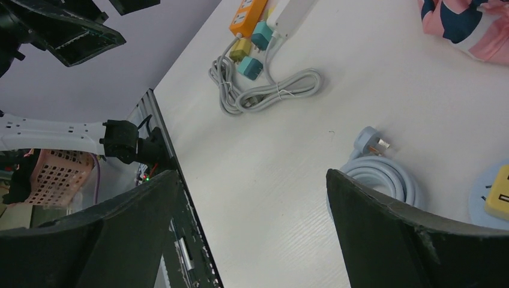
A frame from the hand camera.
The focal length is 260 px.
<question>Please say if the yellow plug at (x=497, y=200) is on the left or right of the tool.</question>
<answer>right</answer>
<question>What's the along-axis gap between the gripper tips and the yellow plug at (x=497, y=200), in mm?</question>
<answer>16</answer>
